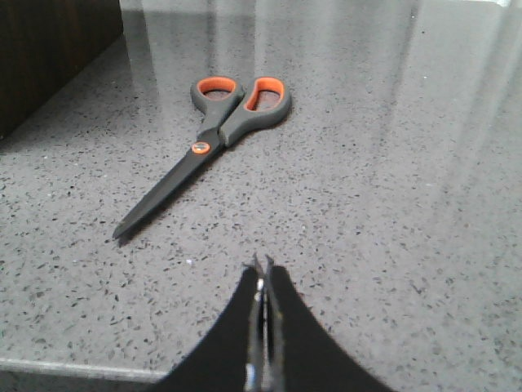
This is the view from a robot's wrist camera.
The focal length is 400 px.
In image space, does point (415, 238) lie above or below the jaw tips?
Point (415, 238) appears above the jaw tips in the photo.
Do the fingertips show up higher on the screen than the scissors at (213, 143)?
No.
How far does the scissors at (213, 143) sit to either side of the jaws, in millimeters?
32 millimeters left to line up with the scissors at (213, 143).
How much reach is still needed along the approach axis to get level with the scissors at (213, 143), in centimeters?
14.3 centimeters from the fingertips.
